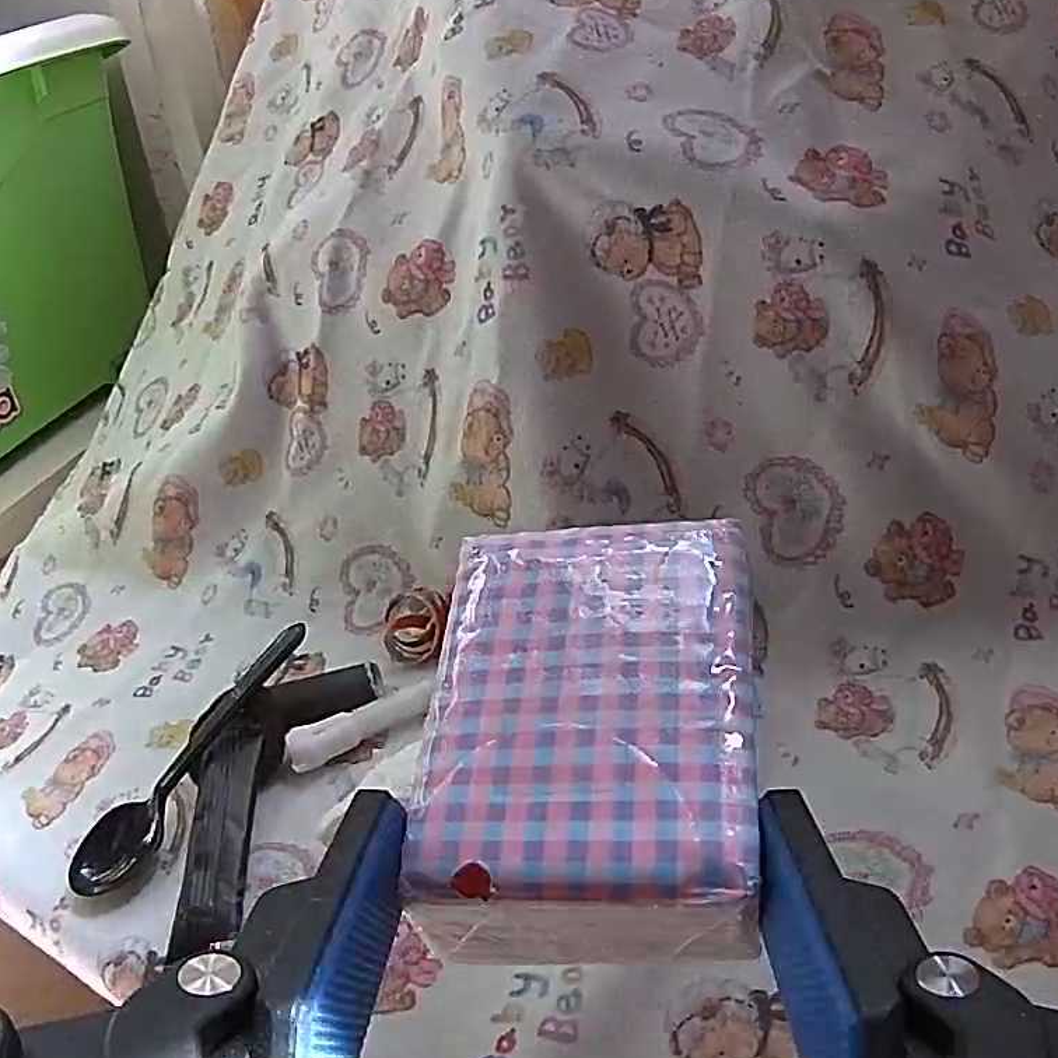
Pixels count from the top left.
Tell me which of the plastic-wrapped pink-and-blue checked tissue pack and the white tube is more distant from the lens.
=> The white tube is the more distant one.
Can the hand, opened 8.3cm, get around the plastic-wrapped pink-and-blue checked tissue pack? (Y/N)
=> Y
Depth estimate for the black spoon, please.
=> The depth is 23.3cm.
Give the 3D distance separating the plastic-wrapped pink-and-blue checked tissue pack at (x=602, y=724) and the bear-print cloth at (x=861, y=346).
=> approx 18.0cm
